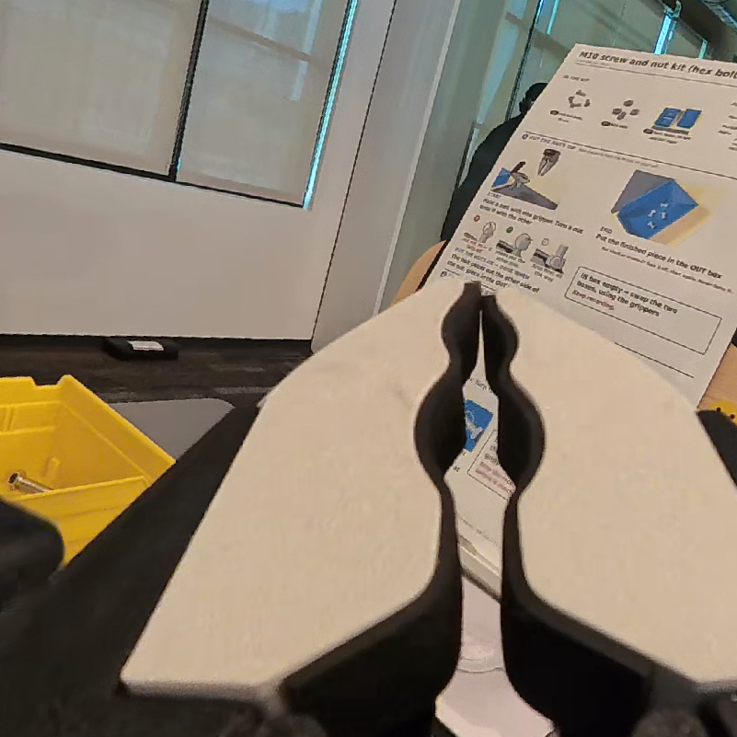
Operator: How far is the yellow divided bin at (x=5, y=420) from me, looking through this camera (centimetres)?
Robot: roughly 75.1 cm
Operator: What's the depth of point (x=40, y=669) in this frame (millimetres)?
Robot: roughly 73 mm
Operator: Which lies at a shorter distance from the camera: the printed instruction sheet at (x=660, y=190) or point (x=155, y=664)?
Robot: point (x=155, y=664)
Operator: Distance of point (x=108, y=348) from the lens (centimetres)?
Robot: roughly 341.5 cm
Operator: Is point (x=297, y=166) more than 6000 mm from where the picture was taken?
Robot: no
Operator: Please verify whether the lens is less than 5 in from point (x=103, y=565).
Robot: yes
